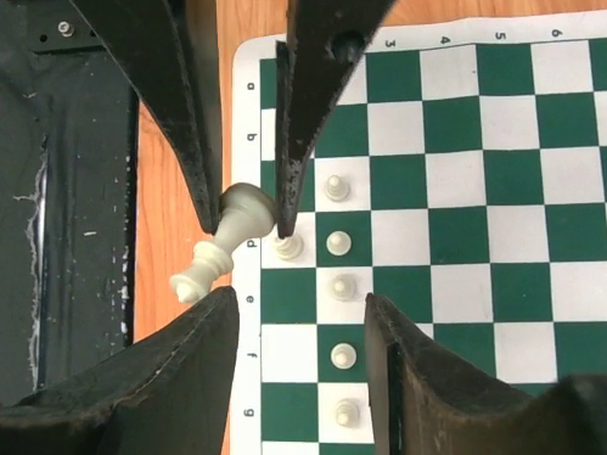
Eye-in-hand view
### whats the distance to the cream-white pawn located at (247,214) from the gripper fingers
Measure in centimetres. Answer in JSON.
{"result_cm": 3.0}

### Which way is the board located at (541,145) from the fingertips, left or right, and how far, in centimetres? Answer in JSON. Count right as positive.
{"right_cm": 15.0}

